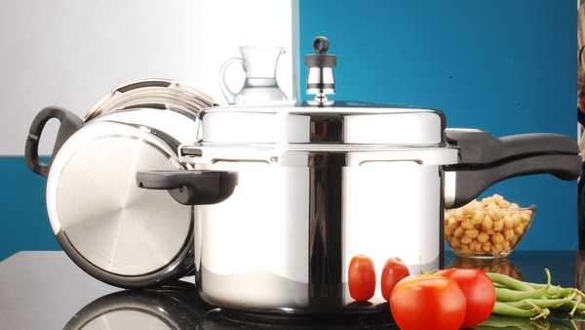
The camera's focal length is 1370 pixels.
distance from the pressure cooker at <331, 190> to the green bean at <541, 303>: 24 cm
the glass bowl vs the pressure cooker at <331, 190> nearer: The pressure cooker
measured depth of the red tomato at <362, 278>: 120 cm
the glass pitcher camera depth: 153 cm
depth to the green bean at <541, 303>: 129 cm
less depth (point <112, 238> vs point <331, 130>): Point <331, 130>
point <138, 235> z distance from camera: 139 cm
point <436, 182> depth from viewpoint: 125 cm
